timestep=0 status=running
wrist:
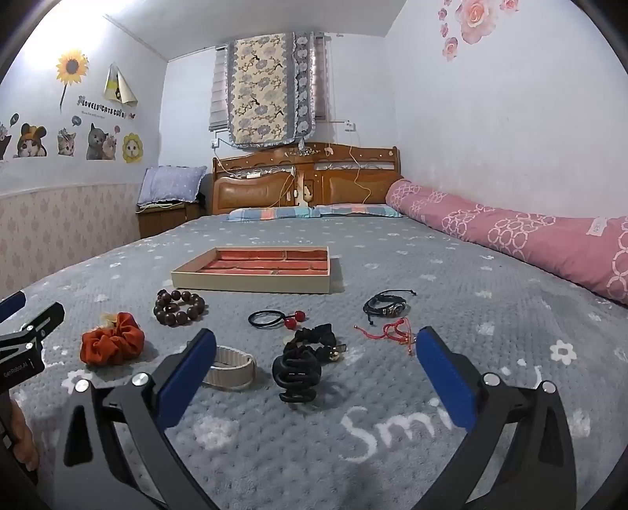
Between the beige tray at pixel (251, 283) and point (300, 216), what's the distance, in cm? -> 131.6 cm
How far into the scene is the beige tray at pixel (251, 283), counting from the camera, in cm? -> 43.8 cm
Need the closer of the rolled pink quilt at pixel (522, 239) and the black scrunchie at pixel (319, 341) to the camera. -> The black scrunchie
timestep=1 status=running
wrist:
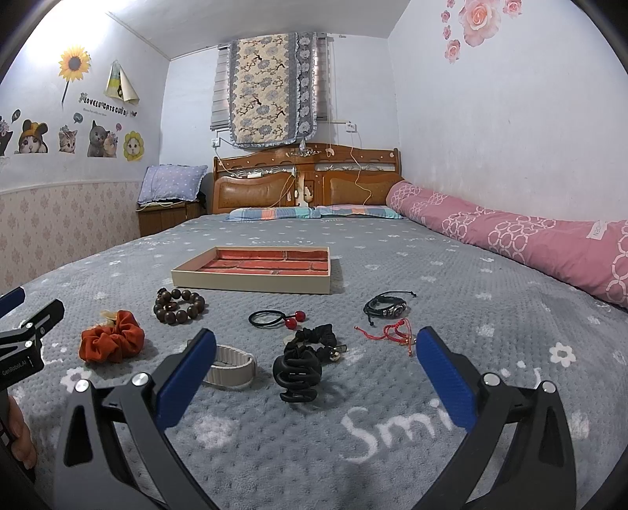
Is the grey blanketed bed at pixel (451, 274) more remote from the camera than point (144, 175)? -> No
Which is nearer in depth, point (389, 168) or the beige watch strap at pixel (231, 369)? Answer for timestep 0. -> The beige watch strap at pixel (231, 369)
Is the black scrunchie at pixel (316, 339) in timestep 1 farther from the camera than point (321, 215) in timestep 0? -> No
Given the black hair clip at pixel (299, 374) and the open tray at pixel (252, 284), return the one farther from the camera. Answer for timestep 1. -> The open tray
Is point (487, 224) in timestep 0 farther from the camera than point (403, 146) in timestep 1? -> No
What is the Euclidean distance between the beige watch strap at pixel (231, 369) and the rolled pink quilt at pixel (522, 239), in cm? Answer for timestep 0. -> 80.7 cm
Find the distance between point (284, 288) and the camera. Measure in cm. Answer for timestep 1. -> 43.7 cm
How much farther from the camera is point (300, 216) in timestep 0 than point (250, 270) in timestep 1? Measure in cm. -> 115.0 cm
